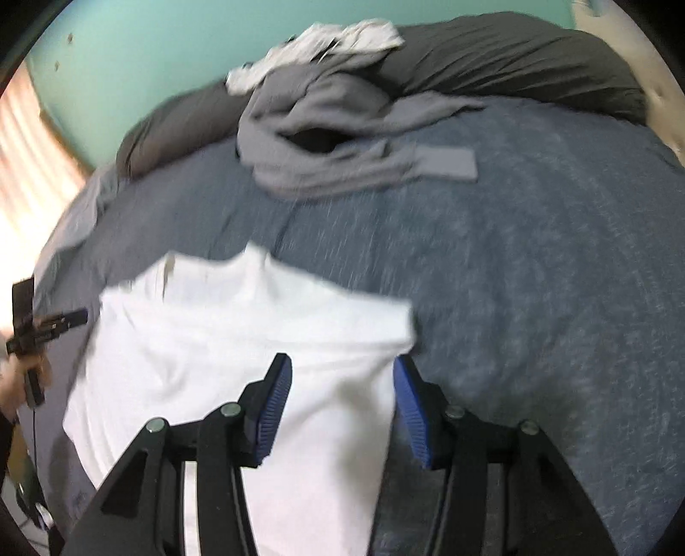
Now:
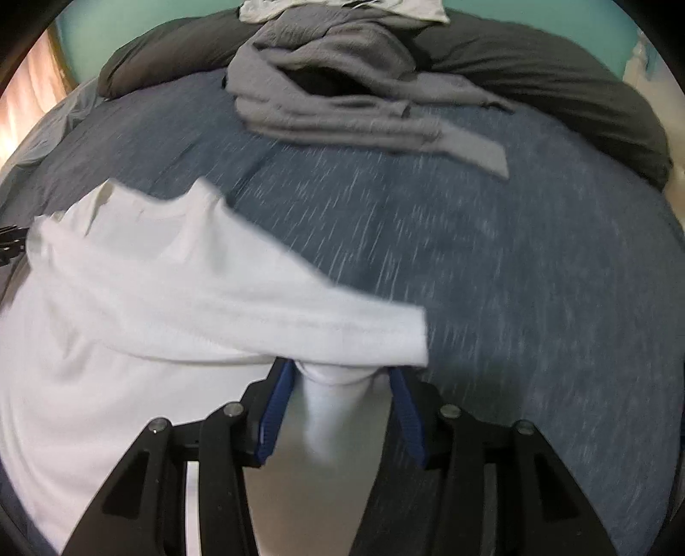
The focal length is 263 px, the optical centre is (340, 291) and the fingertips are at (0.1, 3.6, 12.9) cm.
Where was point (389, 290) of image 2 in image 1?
[389, 290]
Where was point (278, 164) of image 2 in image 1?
[300, 221]
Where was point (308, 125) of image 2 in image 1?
[315, 184]
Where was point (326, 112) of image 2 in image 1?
[325, 170]
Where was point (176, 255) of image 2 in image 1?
[243, 304]
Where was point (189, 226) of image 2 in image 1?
[249, 280]
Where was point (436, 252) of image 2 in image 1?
[421, 256]
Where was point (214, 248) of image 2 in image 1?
[272, 288]
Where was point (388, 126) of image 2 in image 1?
[372, 169]
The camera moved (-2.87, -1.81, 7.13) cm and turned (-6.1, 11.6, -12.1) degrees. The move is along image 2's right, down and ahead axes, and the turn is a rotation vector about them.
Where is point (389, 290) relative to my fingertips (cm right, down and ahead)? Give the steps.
Same point in image 1: (389, 290)
Lens distortion: small
Corrected for the turn = (389, 290) rotated by (6.1, -11.6, 12.1) degrees = (338, 267)
Shift in x = 338 - 389 = -51 px
Pixels from centre = 338 - 340 = -2 px
Depth = (focal length × move right - pixels from centre × move ahead) / shift = (263 × (-2.87) - (-2) × 7.13) / (-51) = (-754.81 - (-14.26)) / (-51) = -740.55 / (-51) = 14.5 cm
Right of the camera = (x - centre x) × depth / focal length = (389 - 340) × 14.5 / 263 = 2.7 cm
Down from the camera = (y - centre y) × depth / focal length = (290 - 291) × 14.5 / 263 = -0.1 cm
Offset = (right, down, depth) - fingertips = (2.7, -0.1, 14.5) - (0.1, 3.6, 12.9) = (2.6, -3.7, 1.6) cm
Is that point where the fingertips would close? no
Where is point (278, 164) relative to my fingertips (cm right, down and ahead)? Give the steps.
Same point in image 1: (300, 221)
Lens distortion: too large to triangulate
Depth ≈ 20.1 cm
Right of the camera ≈ -5.3 cm
Down from the camera ≈ -10.8 cm
Offset = (right, down, depth) - fingertips = (-5.3, -10.8, 20.1) - (0.1, 3.6, 12.9) = (-5.4, -14.4, 7.2) cm
Is that point where the fingertips would close? no
